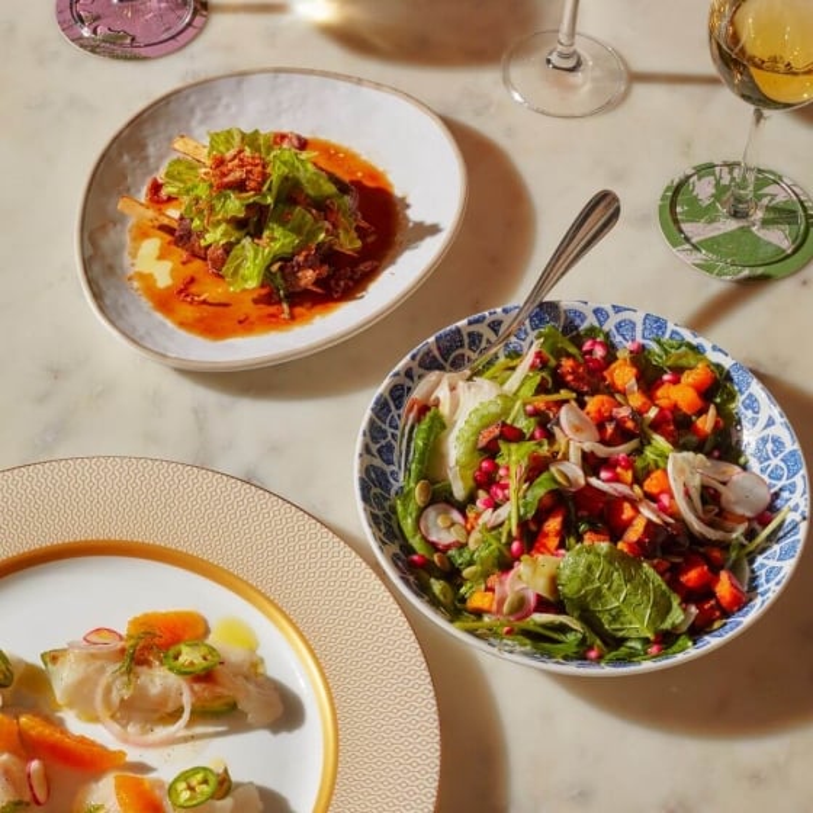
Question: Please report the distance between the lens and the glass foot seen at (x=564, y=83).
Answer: Depth: 119.3 centimetres.

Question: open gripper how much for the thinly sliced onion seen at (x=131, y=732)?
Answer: Approximately 4.8 centimetres.

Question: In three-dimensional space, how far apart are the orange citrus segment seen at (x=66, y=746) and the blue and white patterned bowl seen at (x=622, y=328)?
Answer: Around 37.9 centimetres.

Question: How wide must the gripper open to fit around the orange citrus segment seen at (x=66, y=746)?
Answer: roughly 1.6 centimetres

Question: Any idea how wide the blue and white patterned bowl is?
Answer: Around 24.6 centimetres across.

